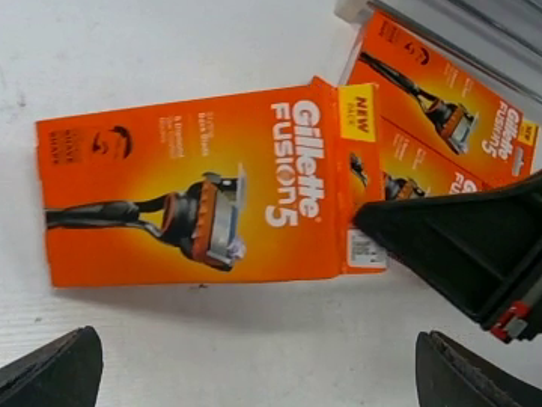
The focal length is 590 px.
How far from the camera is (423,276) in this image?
0.943ft

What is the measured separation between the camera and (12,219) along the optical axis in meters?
0.373

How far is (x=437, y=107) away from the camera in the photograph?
527mm

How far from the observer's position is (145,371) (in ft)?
1.215

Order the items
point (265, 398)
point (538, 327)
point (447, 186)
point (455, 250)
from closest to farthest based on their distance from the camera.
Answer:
1. point (538, 327)
2. point (455, 250)
3. point (265, 398)
4. point (447, 186)

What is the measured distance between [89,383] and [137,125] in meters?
0.213

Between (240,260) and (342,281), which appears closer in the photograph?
(240,260)

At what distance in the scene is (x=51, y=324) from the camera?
35.8cm

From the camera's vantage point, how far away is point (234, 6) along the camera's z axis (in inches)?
19.88

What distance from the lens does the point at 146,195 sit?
1.077 ft

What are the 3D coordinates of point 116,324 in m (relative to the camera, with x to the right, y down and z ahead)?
(-0.099, 0.078, 0.374)

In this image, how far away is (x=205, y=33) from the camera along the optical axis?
484 mm

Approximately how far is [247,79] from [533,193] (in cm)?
27.3

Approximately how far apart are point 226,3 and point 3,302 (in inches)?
11.59

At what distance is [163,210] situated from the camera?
1.067ft

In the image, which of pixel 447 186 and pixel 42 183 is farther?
pixel 447 186

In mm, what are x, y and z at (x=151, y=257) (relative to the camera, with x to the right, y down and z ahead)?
(-66, 30, 328)

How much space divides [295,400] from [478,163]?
0.267m

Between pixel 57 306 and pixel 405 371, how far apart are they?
0.852ft

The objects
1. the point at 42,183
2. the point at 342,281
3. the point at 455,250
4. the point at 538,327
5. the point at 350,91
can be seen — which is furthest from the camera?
the point at 342,281

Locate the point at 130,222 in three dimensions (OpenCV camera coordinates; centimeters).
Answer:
(-7.8, 1.1, 33.2)

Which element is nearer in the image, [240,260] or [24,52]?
[240,260]

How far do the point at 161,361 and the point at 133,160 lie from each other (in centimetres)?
13.3
